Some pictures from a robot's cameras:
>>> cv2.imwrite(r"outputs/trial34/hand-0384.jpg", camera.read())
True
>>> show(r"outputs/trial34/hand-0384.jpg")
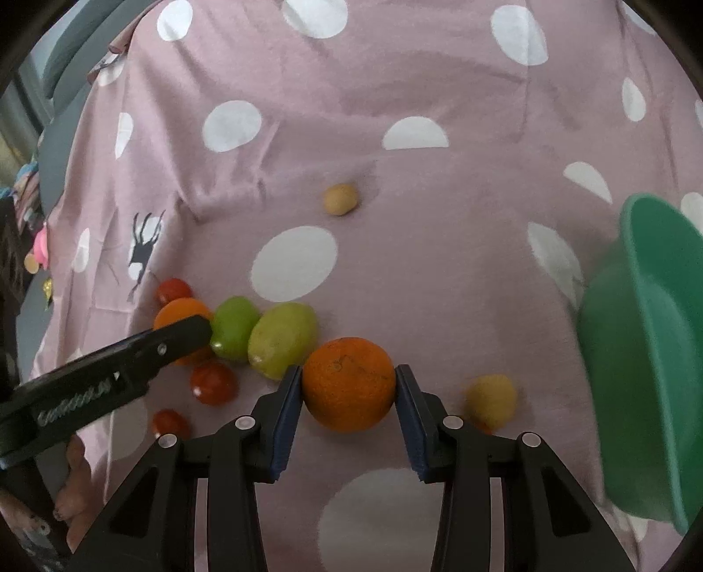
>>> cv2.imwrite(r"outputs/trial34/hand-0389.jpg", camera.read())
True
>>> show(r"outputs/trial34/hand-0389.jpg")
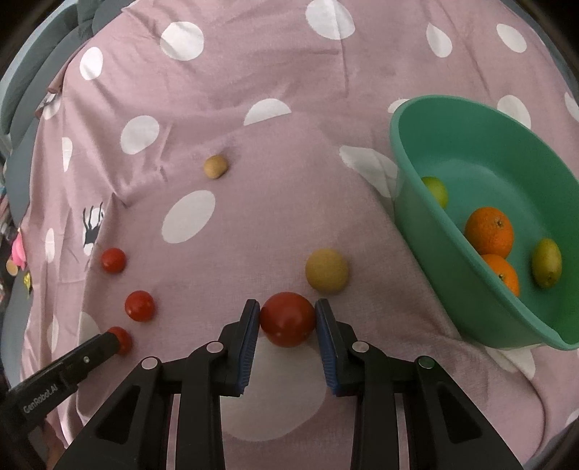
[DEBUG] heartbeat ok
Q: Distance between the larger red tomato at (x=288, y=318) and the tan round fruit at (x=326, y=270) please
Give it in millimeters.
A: approx. 39 mm
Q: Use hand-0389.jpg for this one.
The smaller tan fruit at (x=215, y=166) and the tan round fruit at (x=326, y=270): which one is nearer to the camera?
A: the tan round fruit
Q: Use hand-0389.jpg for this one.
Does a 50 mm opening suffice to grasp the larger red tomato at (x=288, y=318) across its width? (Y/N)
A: Y
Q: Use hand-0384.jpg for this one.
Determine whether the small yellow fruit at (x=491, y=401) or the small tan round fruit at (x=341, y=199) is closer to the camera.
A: the small yellow fruit
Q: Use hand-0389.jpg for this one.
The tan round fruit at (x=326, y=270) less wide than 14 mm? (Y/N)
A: N
